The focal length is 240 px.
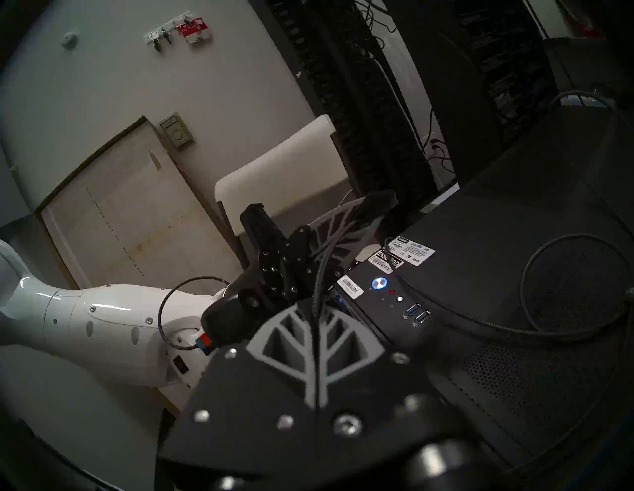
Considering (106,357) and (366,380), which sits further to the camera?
(106,357)

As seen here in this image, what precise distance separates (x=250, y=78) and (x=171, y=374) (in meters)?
1.050

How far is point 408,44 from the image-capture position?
0.416 metres

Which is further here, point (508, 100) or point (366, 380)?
point (508, 100)

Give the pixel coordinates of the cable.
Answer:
(320, 273)

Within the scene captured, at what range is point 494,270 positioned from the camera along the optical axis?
0.677 ft

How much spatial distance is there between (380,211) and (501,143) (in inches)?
15.42

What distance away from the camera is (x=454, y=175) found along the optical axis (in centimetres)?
121.0

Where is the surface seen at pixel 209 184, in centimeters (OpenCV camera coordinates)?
(-42.7, -22.8, 96.5)

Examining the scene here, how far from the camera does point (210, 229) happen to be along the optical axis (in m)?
0.878

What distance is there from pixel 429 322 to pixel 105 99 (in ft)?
4.075

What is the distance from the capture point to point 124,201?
2.617ft

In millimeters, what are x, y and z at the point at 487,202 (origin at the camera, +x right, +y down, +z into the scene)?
(225, -49, 289)

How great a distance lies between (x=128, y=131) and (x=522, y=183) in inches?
43.72

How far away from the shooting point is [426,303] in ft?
0.725

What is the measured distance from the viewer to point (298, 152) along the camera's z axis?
0.747 meters

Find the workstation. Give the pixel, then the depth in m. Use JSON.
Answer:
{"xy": [515, 240], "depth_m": 0.218}

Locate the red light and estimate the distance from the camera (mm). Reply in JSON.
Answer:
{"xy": [391, 292], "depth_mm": 253}

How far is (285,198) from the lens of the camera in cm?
80.4
